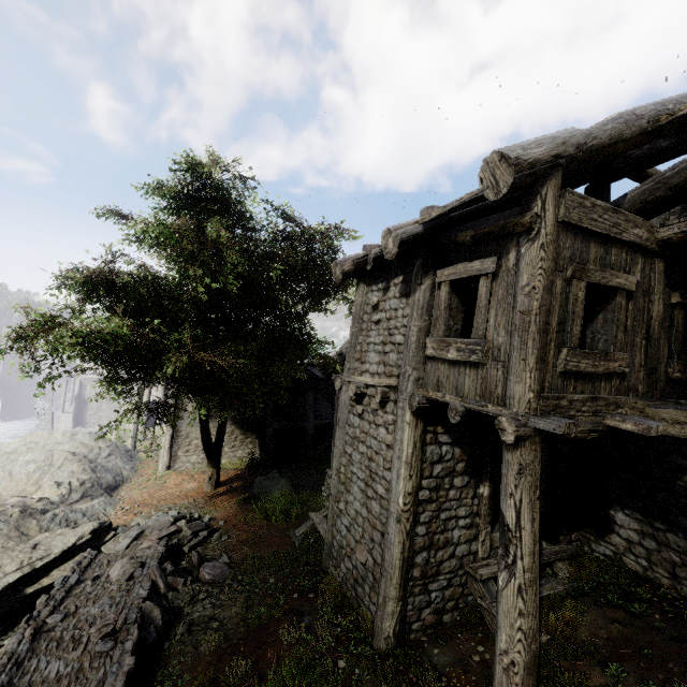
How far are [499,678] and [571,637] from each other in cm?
265

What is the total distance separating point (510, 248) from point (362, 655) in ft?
23.1

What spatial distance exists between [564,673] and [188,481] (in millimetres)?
16052

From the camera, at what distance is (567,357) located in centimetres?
449

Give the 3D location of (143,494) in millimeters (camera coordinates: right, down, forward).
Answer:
(-9047, 6816, 15523)

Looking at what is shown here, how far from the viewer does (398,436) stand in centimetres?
622

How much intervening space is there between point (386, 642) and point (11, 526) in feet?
38.2

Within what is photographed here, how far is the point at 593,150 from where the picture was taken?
4.58 meters

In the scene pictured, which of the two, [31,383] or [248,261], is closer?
[248,261]

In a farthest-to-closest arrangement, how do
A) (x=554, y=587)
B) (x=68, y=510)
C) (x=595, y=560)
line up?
1. (x=68, y=510)
2. (x=595, y=560)
3. (x=554, y=587)

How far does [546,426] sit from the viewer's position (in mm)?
4047

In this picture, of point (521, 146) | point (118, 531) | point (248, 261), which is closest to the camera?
point (521, 146)

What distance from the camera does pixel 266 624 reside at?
6.88 m

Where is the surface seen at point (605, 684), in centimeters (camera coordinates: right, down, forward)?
(377, 490, 494)

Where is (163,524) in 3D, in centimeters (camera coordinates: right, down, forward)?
(-582, 586, 1112)

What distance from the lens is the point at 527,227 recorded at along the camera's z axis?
4473 millimetres

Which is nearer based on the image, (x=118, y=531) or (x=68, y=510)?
(x=118, y=531)

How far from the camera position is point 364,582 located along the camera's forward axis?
6.84 metres

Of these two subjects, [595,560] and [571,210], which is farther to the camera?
[595,560]

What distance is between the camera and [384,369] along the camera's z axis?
7.22 metres

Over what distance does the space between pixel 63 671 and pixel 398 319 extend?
8328 millimetres

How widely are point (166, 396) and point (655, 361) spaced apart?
12692 mm

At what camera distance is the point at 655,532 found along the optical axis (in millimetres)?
6672
